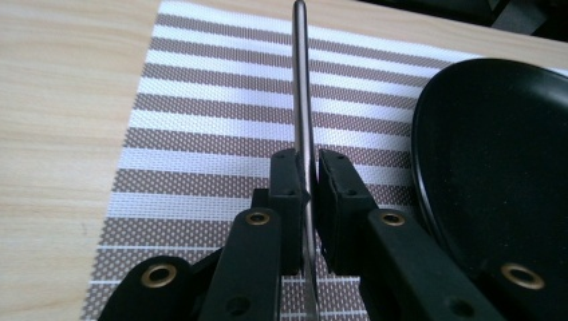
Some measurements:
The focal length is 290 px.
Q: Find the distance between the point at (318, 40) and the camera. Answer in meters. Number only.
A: 0.206
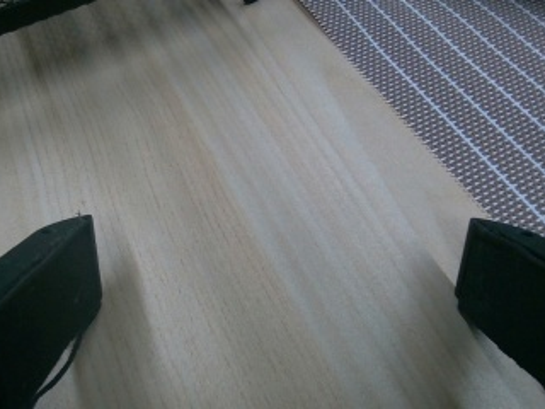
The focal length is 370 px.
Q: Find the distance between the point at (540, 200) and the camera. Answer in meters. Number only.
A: 0.114
